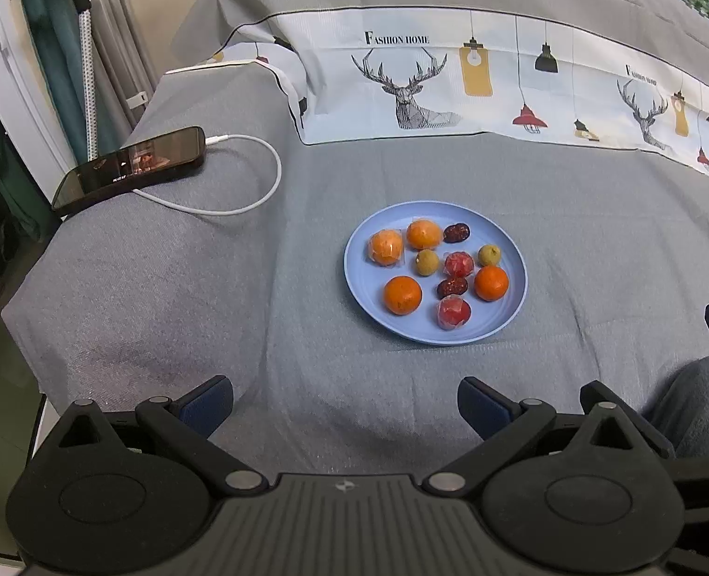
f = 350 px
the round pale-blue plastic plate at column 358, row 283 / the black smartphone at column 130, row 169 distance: 10.1 in
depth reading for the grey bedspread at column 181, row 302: 9.0 in
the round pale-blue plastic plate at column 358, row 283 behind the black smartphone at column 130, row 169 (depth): 4.2 in
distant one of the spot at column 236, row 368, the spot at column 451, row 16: the spot at column 451, row 16
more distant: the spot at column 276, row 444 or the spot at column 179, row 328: the spot at column 276, row 444
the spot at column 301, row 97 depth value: 21.8 in
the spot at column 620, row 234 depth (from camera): 15.7 in
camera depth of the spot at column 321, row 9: 19.8 in
